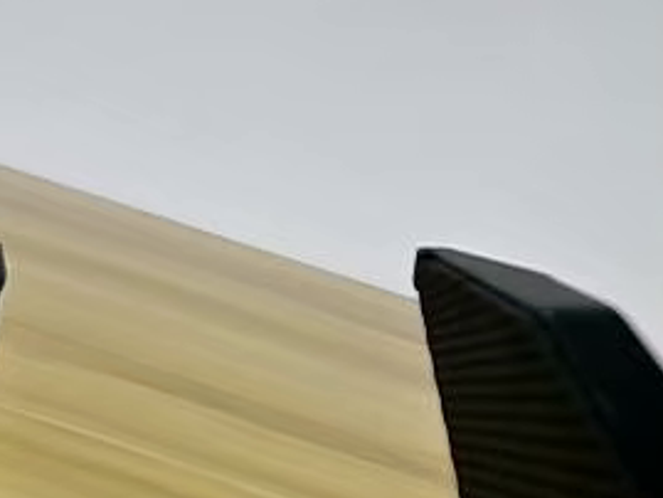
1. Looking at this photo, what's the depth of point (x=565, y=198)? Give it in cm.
74.5
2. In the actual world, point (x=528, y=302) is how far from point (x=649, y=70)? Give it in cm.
71.9
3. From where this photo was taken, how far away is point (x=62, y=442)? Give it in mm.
296
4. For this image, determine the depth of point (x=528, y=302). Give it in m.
0.078
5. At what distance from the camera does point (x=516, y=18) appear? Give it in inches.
27.3
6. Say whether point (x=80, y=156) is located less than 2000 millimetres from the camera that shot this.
yep
